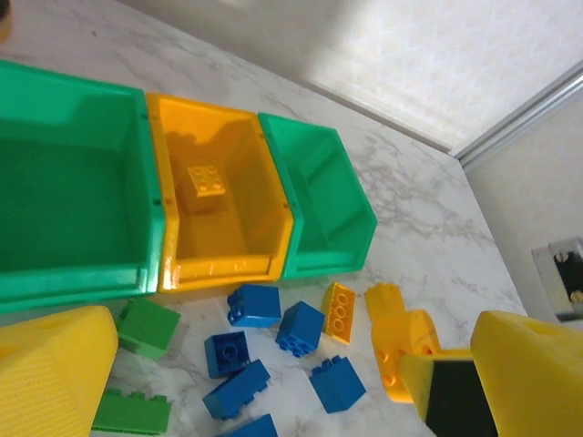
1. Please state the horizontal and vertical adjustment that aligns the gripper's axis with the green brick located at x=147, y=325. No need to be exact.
left: 11 cm, down: 13 cm
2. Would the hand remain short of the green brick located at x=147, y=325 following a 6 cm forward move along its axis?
yep
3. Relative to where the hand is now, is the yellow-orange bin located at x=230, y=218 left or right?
left
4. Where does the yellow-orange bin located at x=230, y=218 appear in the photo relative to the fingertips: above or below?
above
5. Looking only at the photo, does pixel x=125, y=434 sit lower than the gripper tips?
yep
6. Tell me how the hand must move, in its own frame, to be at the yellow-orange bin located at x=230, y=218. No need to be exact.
left: 7 cm, down: 13 cm, forward: 28 cm
